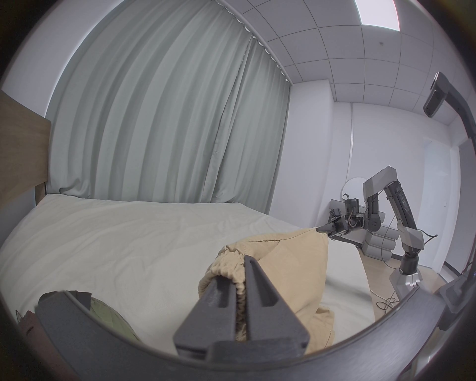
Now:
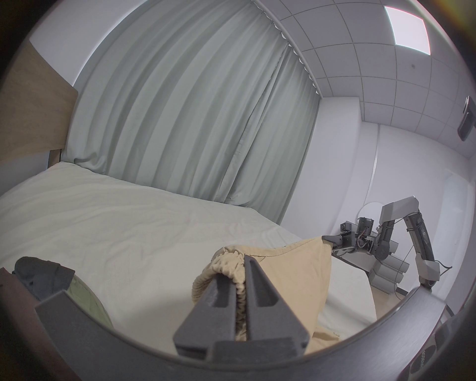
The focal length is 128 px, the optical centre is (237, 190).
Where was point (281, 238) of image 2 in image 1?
[268, 227]
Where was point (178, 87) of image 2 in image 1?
[146, 98]
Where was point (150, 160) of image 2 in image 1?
[131, 175]
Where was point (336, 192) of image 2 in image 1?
[317, 174]
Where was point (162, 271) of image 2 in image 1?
[164, 276]
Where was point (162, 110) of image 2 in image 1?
[134, 124]
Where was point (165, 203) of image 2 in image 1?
[154, 214]
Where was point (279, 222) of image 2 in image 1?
[267, 212]
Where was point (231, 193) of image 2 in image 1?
[215, 191]
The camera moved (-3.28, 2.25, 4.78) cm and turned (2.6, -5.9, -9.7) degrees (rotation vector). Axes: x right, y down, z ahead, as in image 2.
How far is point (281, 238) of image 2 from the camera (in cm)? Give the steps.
Same point in image 1: (268, 227)
Lens distortion: small
Corrected for the turn = (268, 227) rotated by (-2.6, 5.9, 9.7) degrees = (275, 241)
Shift in x = 275 - 281 = -6 px, too small to triangulate
Depth ~ 91.3 cm
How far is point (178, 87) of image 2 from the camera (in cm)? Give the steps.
Same point in image 1: (146, 98)
Lens distortion: too large to triangulate
Depth ~ 74.9 cm
